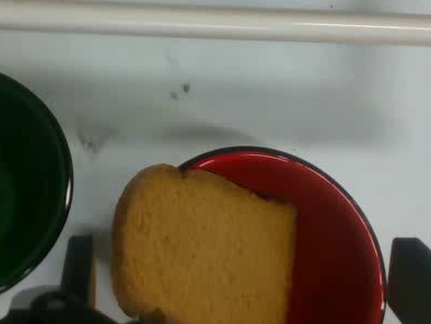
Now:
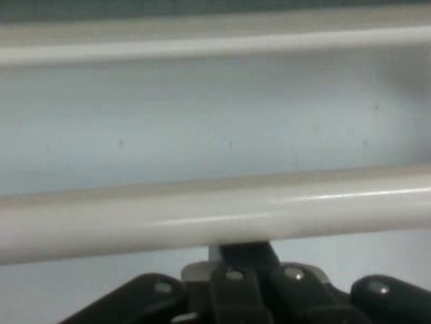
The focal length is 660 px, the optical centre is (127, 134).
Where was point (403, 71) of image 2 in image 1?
out of view
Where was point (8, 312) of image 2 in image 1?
[59, 34]
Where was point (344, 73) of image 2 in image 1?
out of view
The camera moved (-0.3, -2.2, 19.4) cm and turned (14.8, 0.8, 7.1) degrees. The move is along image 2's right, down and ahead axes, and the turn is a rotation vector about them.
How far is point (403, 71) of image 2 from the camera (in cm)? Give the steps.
Same point in image 1: out of view, so can't triangulate
Estimated depth: about 42.6 cm
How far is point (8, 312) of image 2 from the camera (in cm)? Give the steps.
Same point in image 1: (59, 34)
Lens distortion: small
With the camera's turn undone = (59, 34) rotated by (-14.8, -0.8, -7.1) degrees = (49, 215)
Parallax in y = 215 - 312 = -97 px
Pixels from centre = 215 - 134 = 81 px
Depth = (focal length * move down - pixels from centre * move ahead) / parallax = (660 * (-2.2) - 81 * 19.4) / (-97) = (-1452 - 1571.4) / (-97) = -3023.4 / (-97) = 31.2 cm
